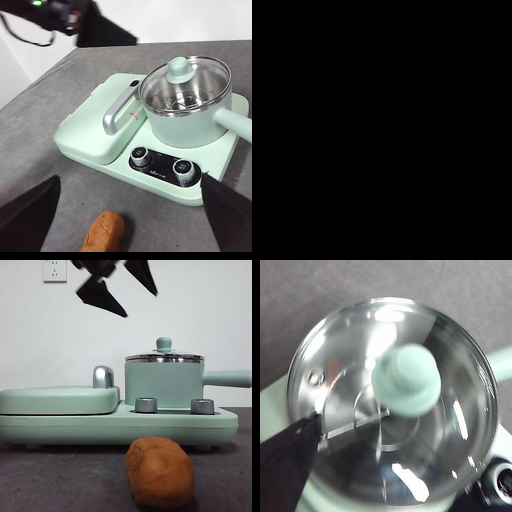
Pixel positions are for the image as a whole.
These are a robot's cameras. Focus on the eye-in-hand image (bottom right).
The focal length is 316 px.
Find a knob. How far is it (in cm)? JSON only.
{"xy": [404, 379], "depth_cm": 19.9}
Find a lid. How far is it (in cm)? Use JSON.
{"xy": [393, 400], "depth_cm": 20.9}
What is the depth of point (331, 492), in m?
0.193
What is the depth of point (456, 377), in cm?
27.9
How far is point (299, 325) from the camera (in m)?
0.394
